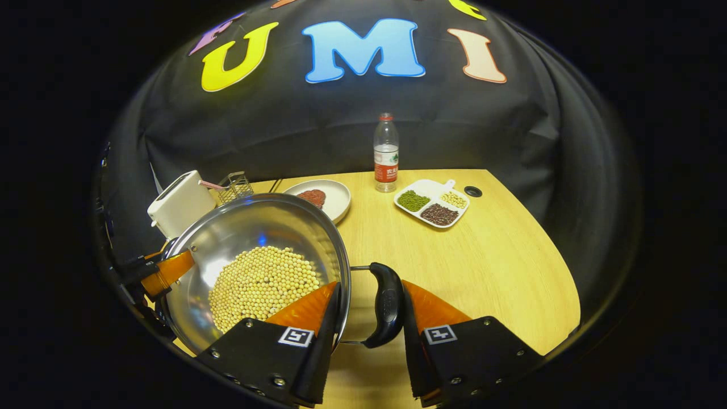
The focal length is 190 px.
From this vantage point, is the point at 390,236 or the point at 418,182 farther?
the point at 418,182

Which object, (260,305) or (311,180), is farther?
(311,180)

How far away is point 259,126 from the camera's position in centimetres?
43.7

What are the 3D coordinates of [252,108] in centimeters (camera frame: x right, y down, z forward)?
(-34.1, -34.6, 39.1)

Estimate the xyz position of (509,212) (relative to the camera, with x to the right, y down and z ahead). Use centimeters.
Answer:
(37.6, 1.1, 36.5)

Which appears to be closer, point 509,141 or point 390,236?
point 390,236

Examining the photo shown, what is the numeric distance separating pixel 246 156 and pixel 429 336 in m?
0.663

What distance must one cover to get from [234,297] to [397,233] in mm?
307

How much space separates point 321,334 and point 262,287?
0.149 meters

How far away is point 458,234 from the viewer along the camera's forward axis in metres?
0.334

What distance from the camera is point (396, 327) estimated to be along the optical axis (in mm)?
86

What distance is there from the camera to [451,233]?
338mm

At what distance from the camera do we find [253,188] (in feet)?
1.690

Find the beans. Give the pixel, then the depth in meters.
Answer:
(261, 284), 0.176 meters

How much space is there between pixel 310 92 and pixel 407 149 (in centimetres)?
34.4

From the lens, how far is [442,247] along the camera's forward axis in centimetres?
31.2

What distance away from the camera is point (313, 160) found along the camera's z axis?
1.745ft

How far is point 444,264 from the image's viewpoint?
0.281 metres
